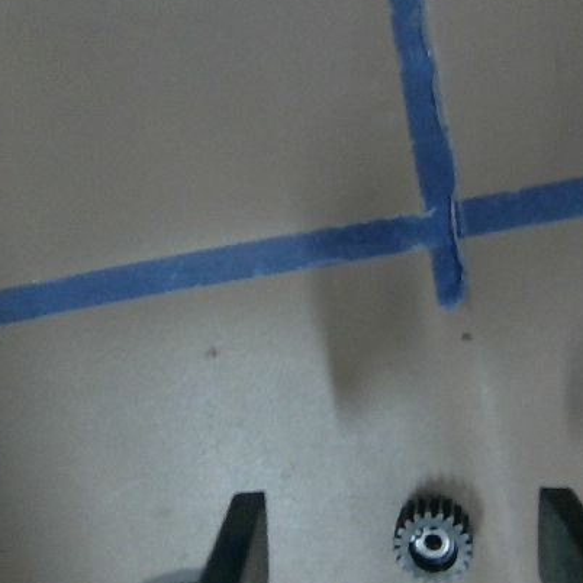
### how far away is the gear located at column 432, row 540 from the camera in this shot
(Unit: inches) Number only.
7.5

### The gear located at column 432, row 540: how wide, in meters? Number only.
0.022

